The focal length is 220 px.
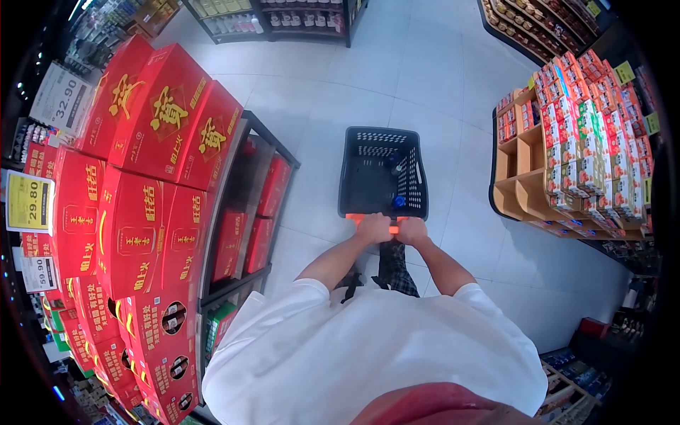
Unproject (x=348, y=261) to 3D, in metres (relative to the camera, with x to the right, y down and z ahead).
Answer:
(0.034, 0.146, 0.508)

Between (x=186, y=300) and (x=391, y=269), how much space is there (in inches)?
33.28

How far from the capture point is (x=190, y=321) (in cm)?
63.3

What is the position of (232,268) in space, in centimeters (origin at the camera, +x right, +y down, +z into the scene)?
(-51.7, 34.9, 99.7)

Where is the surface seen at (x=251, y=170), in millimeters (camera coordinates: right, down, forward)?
(-411, -145, 1030)

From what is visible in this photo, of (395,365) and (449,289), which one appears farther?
(449,289)

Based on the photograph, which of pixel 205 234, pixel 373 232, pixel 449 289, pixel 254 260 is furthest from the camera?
pixel 254 260

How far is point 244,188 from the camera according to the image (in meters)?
0.997

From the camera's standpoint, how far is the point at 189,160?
0.536 meters

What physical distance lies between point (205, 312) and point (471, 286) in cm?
94.3

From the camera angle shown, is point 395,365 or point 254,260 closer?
point 395,365

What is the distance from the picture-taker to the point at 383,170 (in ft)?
4.717

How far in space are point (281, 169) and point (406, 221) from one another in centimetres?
85.6

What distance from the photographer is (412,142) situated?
106.5 centimetres

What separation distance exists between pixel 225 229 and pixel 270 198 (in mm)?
422

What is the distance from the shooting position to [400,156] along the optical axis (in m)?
1.260

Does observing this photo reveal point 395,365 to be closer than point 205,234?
Yes

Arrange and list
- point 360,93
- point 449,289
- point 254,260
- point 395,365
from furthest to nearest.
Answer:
point 360,93
point 254,260
point 449,289
point 395,365

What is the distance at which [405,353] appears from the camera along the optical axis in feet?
0.655

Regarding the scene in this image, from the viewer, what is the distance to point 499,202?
1295 mm

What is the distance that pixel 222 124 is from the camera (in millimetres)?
640

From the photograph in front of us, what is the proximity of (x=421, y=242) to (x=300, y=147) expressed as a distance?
1243 mm

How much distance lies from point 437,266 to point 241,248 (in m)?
0.914
